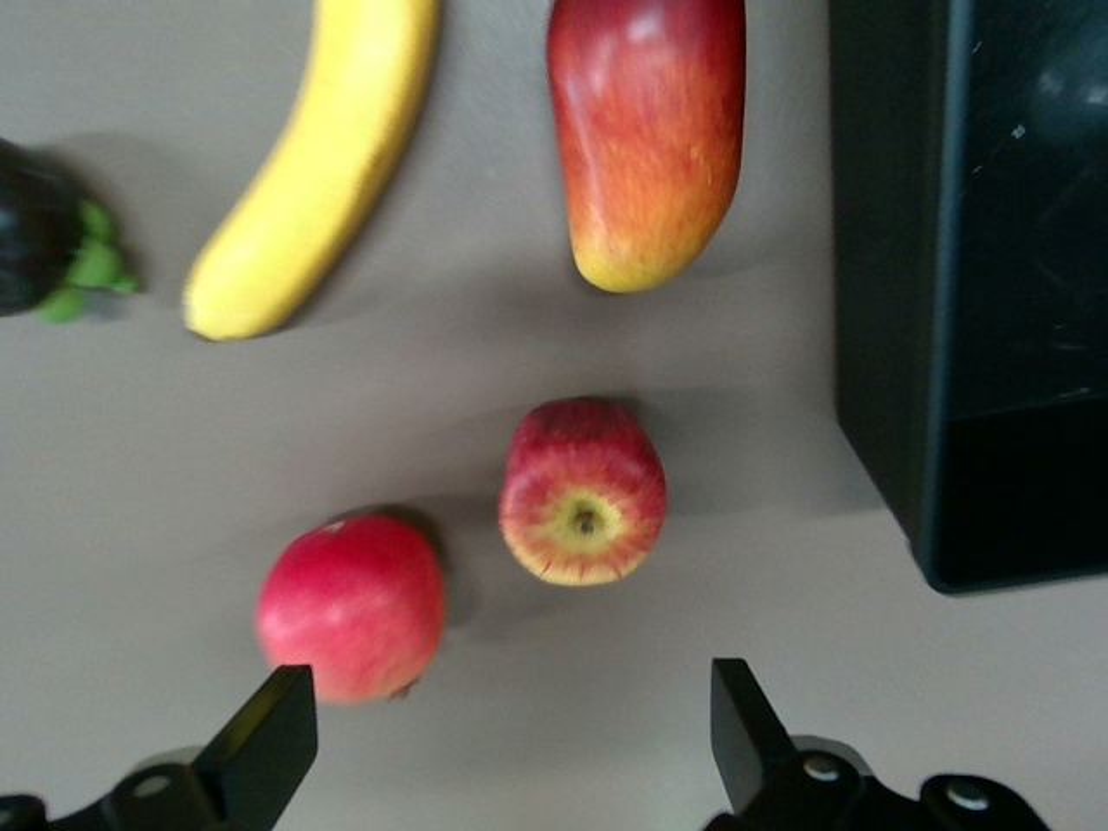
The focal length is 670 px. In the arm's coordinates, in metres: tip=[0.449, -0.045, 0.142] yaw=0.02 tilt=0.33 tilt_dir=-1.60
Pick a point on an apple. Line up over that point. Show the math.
Apple: pixel (584, 490)
Going straight down, the gripper lands at: (533, 494)
Error right in the image ≈ 0.019 m
Error up in the image ≈ 0.001 m
Image right, in the arm's axes = (cos(yaw), sin(yaw)) = (cos(0.02), sin(0.02)) = (1.000, 0.020)
Image up, in the arm's axes = (-sin(yaw), cos(yaw)) = (-0.020, 1.000)
Move = error right × image right + error up × image up = 0.019 × (1.000, 0.020) + 0.001 × (-0.020, 1.000) = (0.019, 0.001) m
Goal = tip + move = (0.449, -0.045) + (0.019, 0.001) = (0.468, -0.044) m
Distance to move = √(0.019² + 0.001²) = 0.019 m
Already lined up (within 0.02 m)? 0.019 < 0.02, so yes
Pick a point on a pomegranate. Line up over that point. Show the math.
Pomegranate: pixel (354, 605)
Going straight down, the gripper lands at: (533, 494)
Error right in the image ≈ -0.074 m
Error up in the image ≈ -0.050 m
Image right, in the arm's axes = (cos(yaw), sin(yaw)) = (cos(0.02), sin(0.02)) = (1.000, 0.020)
Image up, in the arm's axes = (-sin(yaw), cos(yaw)) = (-0.020, 1.000)
Move = error right × image right + error up × image up = -0.074 × (1.000, 0.020) + (-0.050) × (-0.020, 1.000) = (-0.073, -0.051) m
Goal = tip + move = (0.449, -0.045) + (-0.073, -0.051) = (0.376, -0.096) m
Distance to move = √((-0.073)² + (-0.051)²) = 0.089 m
Already lined up (within 0.02 m)? 0.089 ≥ 0.02, so no
